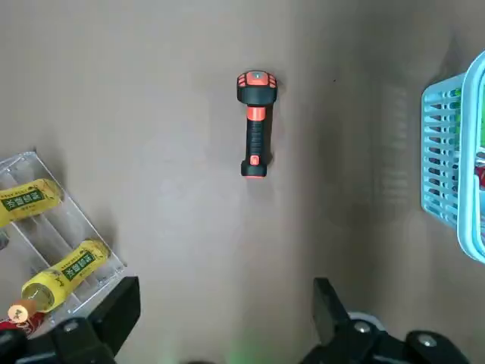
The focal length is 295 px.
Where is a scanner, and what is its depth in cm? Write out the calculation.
Position in the image: (253, 125)
Edge pixels: (257, 70), (257, 177)
Apparent size = 177 - 70 = 107 px
Actual size: about 18.5 cm
Distance = focal length * actual size / apparent size = 295 * 18.5 / 107 = 51.0 cm
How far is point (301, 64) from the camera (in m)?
0.557
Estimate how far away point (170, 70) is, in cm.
56.2
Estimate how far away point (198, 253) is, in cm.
63.4
